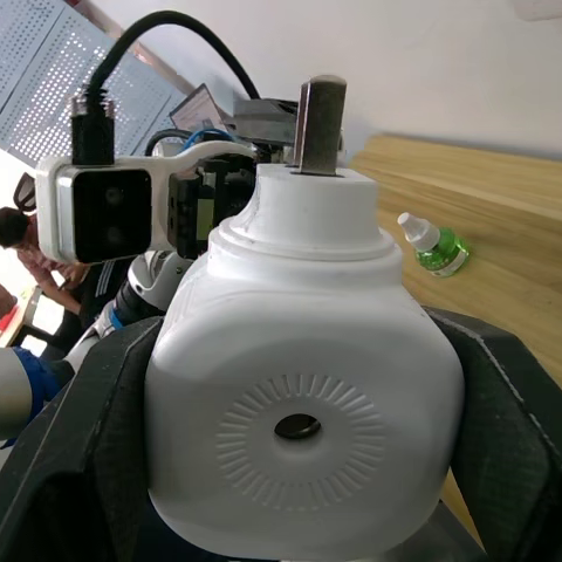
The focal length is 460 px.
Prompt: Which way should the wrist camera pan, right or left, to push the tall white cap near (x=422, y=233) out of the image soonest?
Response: Left.

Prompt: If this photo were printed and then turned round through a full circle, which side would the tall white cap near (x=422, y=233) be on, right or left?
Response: Right.

